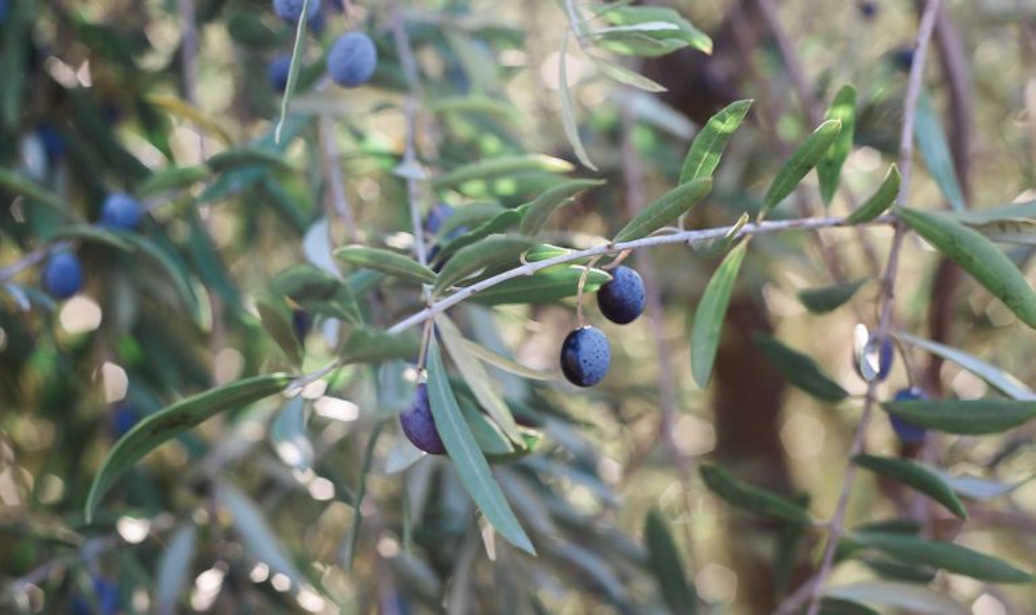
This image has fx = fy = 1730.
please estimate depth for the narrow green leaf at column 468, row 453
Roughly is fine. 45 centimeters
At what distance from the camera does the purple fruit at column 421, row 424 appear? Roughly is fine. 45 centimeters
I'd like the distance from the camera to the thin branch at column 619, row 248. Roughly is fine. 44 centimeters
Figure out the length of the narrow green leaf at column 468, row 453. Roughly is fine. 6 centimeters
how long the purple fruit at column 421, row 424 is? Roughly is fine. 2 centimeters
